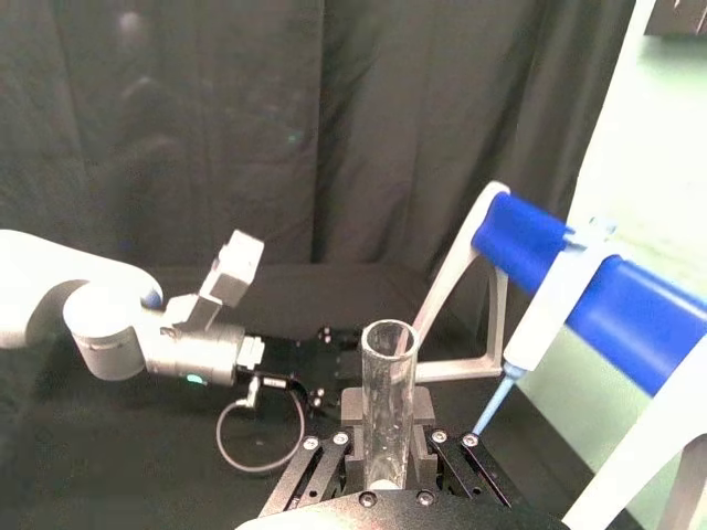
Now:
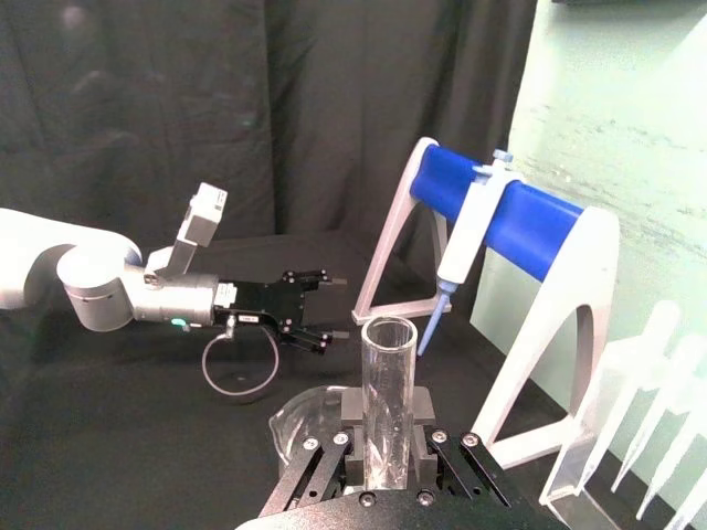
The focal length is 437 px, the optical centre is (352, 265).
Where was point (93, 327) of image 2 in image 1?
[99, 374]
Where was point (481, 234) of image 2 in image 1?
[564, 315]
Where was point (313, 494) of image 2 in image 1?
on the gripper
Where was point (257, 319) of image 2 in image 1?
[285, 384]
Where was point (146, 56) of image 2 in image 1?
[193, 68]
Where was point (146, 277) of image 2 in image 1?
[162, 329]
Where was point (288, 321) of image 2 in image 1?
[320, 392]
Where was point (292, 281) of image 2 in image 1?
[328, 339]
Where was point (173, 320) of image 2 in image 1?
[189, 376]
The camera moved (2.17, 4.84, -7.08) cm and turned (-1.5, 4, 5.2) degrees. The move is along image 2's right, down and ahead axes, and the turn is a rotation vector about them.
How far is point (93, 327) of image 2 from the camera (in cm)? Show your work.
Match in image 1: (99, 374)
Lens distortion: small
With the camera's turn undone = (99, 374) rotated by (1.5, -4, -5.2) degrees = (70, 391)
Shift in y = 391 - 327 = 64 px
Pixels from centre = 391 - 265 = 126 px
Depth = (focal length · move down - pixels from centre · move ahead) / shift = (437 · 4.84 - 126 · (-7.08)) / 64 = (2115.08 - (-892.08)) / 64 = 3007.16 / 64 = 47.0 cm
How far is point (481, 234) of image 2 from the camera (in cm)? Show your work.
Match in image 1: (564, 315)
Lens distortion: small
With the camera's turn undone = (564, 315) rotated by (1.5, -4, -5.2) degrees = (530, 285)
Shift in y = 285 - 234 = 51 px
Pixels from centre = 285 - 265 = 20 px
Depth = (focal length · move down - pixels from centre · move ahead) / shift = (437 · 4.84 - 20 · (-7.08)) / 51 = (2115.08 - (-141.6)) / 51 = 2256.68 / 51 = 44.2 cm
